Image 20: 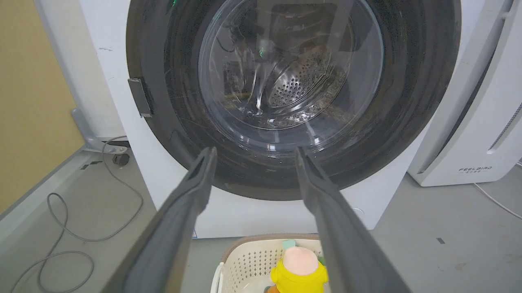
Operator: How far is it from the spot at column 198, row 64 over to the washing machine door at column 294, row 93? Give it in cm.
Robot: 18.4 cm
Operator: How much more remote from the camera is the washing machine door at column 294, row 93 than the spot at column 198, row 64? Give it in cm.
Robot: 6.3 cm
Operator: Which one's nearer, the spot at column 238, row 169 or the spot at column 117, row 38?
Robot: the spot at column 117, row 38
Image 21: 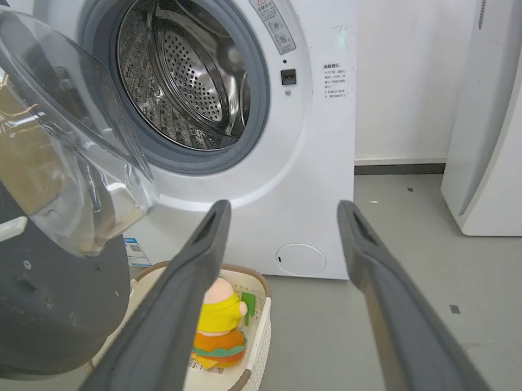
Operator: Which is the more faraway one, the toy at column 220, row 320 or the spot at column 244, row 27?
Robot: the toy at column 220, row 320
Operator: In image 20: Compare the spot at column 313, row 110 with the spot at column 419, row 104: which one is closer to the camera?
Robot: the spot at column 419, row 104
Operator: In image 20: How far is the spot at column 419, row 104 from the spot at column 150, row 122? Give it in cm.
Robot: 44.7 cm
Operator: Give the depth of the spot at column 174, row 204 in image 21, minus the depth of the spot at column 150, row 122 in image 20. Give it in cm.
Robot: 26.6 cm
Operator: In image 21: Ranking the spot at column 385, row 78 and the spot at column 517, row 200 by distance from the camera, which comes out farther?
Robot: the spot at column 385, row 78
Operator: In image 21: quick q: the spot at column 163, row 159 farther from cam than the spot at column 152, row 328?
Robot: yes
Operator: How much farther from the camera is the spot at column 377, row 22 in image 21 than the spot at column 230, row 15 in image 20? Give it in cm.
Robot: 39.6 cm
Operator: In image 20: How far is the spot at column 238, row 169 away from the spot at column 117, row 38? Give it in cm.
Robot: 29.0 cm
